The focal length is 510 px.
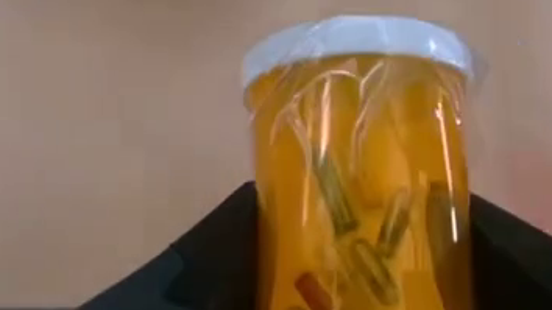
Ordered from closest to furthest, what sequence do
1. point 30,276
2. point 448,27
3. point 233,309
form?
point 233,309, point 30,276, point 448,27

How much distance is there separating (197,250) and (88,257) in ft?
0.360

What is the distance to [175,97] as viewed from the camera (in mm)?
189

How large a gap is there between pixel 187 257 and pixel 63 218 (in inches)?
4.42

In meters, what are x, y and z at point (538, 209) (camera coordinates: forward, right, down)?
(0.242, 0.127, 0.026)

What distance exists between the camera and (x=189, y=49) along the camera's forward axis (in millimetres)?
193

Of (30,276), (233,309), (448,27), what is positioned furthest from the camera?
(448,27)

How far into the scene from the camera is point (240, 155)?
195 millimetres

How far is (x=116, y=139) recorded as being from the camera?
18.0 cm

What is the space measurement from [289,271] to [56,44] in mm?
137

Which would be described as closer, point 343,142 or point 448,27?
point 343,142

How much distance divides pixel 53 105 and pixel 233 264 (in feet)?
0.402

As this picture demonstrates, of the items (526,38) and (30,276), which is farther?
(526,38)

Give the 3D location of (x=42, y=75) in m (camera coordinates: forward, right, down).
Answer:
(0.174, -0.079, -0.027)

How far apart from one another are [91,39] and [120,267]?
80mm

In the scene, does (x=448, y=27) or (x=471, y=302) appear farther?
(x=448, y=27)

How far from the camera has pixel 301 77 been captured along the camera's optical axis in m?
0.089

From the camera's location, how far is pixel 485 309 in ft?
0.252

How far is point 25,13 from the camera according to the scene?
0.174 m

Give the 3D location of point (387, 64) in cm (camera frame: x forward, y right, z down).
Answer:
(8.5, 1.9, -1.5)

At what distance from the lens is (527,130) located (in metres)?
0.247

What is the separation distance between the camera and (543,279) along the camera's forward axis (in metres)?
0.067
